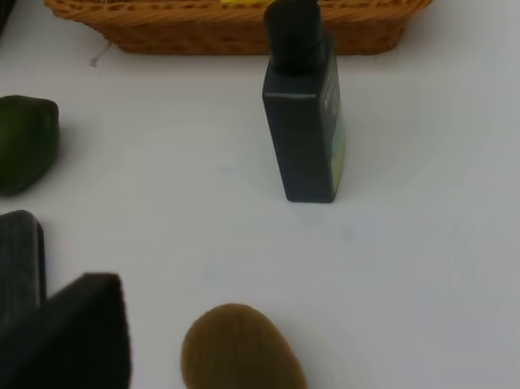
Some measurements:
Which one, up or down in the camera frame, makes the tool point straight at the kiwi seen at [243, 353]? Reply in plain English. Answer: It's down.
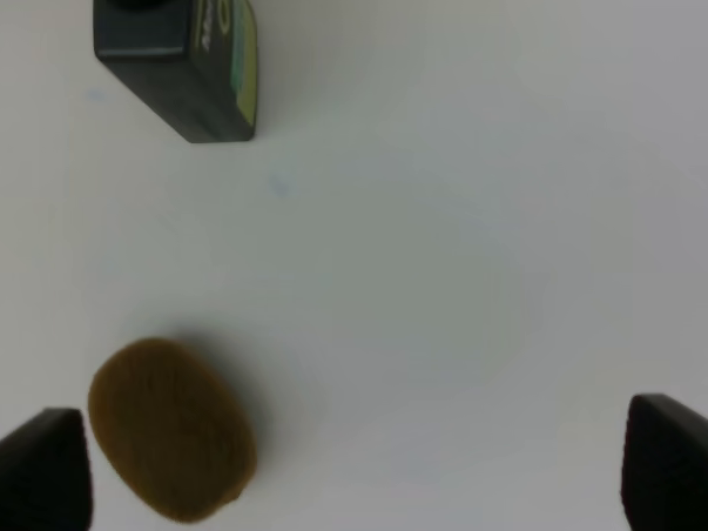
Which one, up or down in the camera frame, makes the tool point straight at the grey bottle? Reply in plain English. Answer: It's up.
